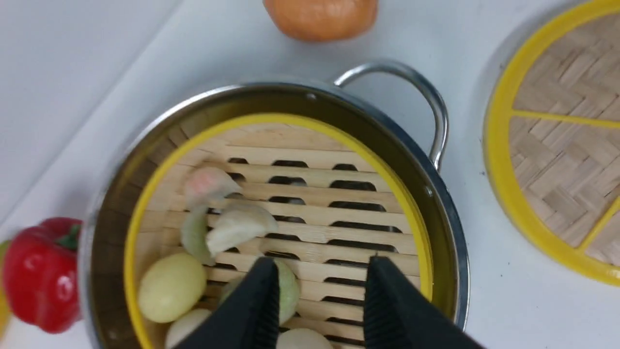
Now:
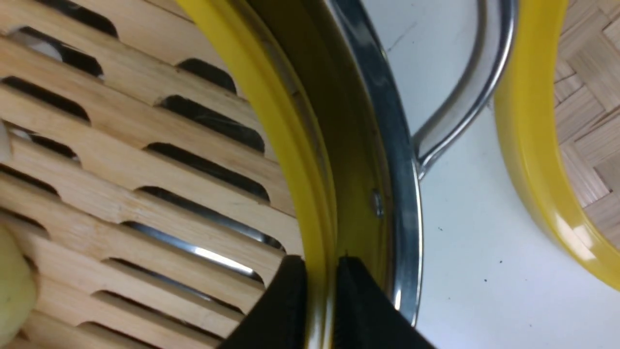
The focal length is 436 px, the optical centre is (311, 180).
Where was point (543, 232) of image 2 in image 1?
[530, 243]
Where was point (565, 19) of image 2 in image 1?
[511, 128]
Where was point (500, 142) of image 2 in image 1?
[493, 191]
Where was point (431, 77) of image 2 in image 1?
[451, 161]
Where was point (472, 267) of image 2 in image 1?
[490, 266]
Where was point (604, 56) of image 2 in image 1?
[533, 143]
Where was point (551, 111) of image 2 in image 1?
[512, 171]
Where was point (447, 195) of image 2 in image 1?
[468, 222]
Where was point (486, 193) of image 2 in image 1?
[491, 220]
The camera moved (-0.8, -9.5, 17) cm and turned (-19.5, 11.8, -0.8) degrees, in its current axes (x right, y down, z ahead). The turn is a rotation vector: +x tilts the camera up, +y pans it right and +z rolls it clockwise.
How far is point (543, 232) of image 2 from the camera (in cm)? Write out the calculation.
Match in image 1: (530, 243)
Lens distortion: small
Without the rotation = (530, 243) rotated by (19.5, -11.8, 0.8) degrees = (428, 96)
Shift in y = 96 − 232 = -136 px
Pixels from centre = 96 − 180 = -84 px
Depth = (focal length × move down − pixels from centre × move ahead) / shift = (436 × (-9.5) − (-84) × 17) / (-136) = (-4142 − (-1428)) / (-136) = -2714 / (-136) = 20.0 cm
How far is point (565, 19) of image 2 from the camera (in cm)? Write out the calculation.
Match in image 1: (511, 128)
Lens distortion: small
Without the rotation = (511, 128) rotated by (19.5, -11.8, 0.8) degrees = (426, -23)
Shift in x = 426 − 565 = -139 px
Pixels from centre = 426 − 311 = 115 px
Depth = (focal length × move right − pixels from centre × move ahead) / shift = (436 × (-0.8) − 115 × 17) / (-139) = (-348.8 − 1955) / (-139) = -2303.8 / (-139) = 16.6 cm
